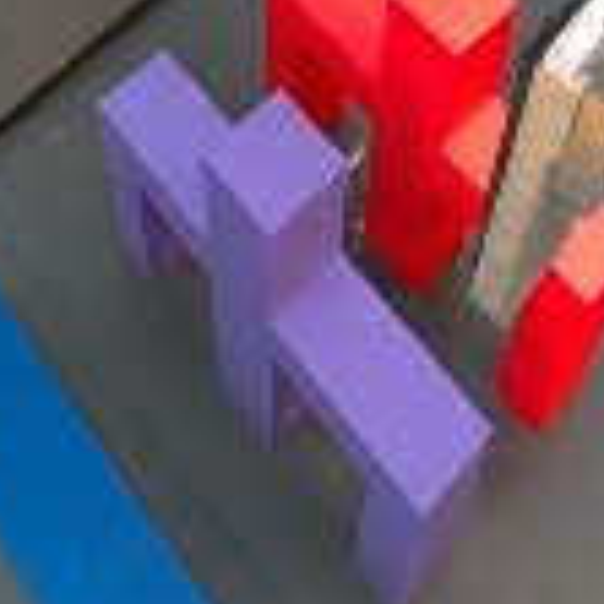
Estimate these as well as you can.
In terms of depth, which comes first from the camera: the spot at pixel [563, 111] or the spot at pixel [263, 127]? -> the spot at pixel [563, 111]
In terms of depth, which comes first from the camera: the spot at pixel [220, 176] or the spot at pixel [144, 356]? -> the spot at pixel [220, 176]
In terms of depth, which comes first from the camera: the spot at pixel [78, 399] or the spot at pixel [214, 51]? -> the spot at pixel [78, 399]
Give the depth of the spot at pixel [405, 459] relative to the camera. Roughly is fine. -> 24 cm
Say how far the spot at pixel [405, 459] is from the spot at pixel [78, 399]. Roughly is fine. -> 14 cm
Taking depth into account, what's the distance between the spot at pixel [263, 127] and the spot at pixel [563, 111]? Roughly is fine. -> 14 cm
